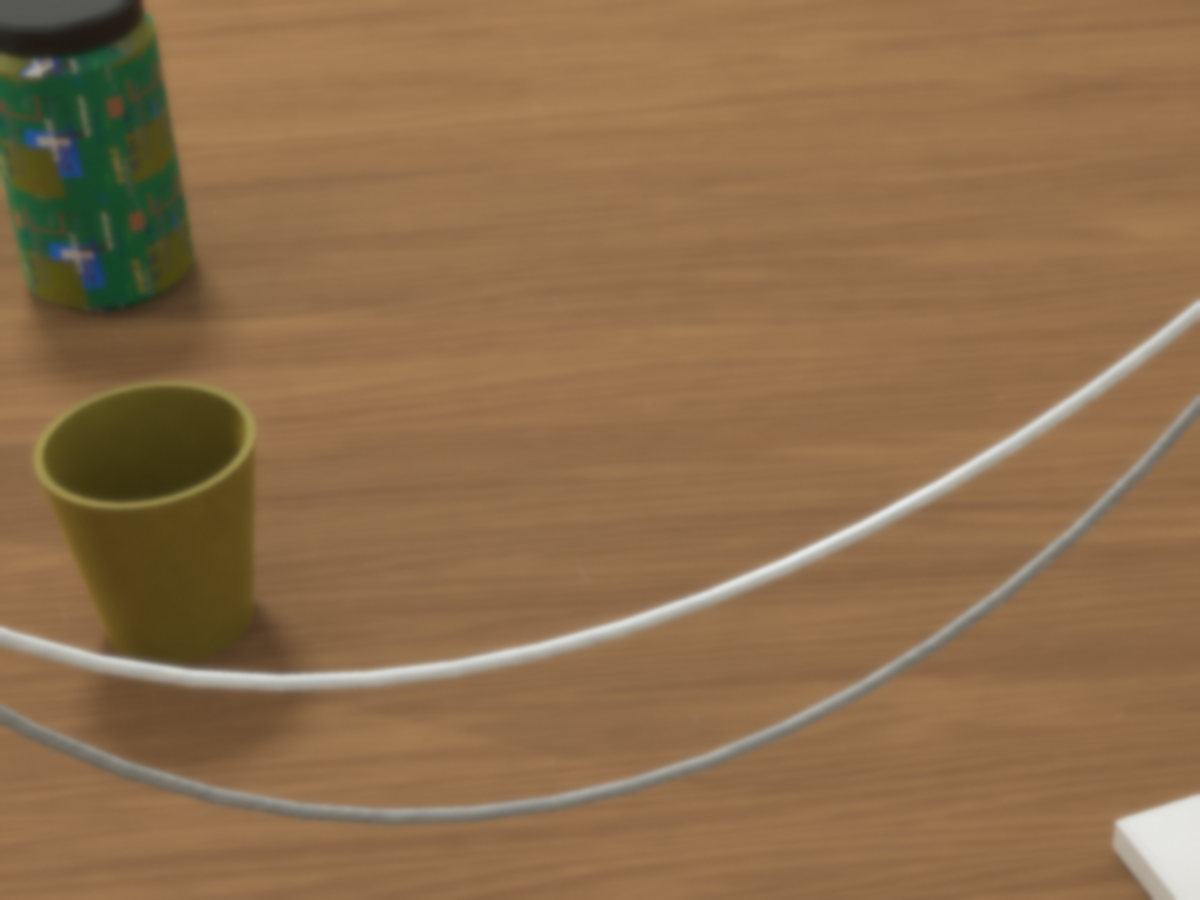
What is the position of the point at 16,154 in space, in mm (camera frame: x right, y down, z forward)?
(-247, -125, 960)

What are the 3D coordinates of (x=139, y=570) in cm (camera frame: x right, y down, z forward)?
(-15.6, 4.1, 77.0)

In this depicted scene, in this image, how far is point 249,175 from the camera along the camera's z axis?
1102 mm

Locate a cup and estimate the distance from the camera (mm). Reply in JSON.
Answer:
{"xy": [166, 548], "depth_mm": 764}

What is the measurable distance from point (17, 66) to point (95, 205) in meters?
0.068

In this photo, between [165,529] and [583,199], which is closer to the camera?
[165,529]

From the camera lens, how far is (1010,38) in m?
1.185

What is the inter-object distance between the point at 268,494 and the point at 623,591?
0.154 m

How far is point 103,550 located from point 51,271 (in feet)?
0.854

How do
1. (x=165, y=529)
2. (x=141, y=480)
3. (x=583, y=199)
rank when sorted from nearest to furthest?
(x=165, y=529), (x=141, y=480), (x=583, y=199)

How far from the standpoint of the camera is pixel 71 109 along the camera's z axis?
941 mm

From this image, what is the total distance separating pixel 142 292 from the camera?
99.8cm

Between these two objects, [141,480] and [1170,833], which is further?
[141,480]

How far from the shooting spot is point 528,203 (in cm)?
106.6

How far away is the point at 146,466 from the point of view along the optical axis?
821 millimetres

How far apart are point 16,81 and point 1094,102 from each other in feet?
1.706

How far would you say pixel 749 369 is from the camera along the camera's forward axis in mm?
941

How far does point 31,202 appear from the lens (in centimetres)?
97.1
